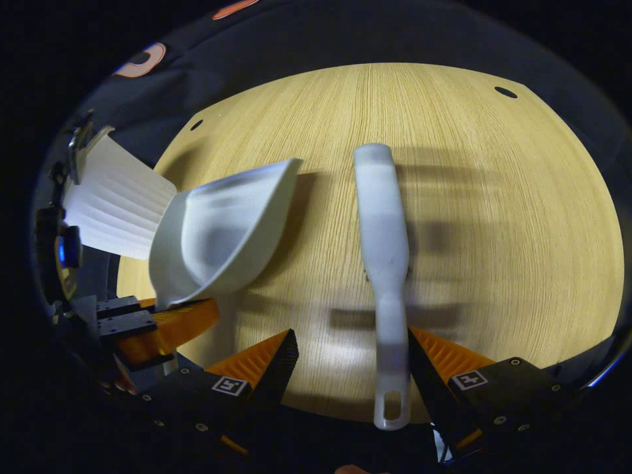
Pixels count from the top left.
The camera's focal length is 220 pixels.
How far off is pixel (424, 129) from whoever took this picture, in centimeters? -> 25.4
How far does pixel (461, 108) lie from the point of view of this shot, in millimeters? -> 240
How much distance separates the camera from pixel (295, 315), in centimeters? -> 22.6
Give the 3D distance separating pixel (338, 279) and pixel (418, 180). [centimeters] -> 16.9
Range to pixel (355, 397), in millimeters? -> 169
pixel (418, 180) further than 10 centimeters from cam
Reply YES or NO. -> YES
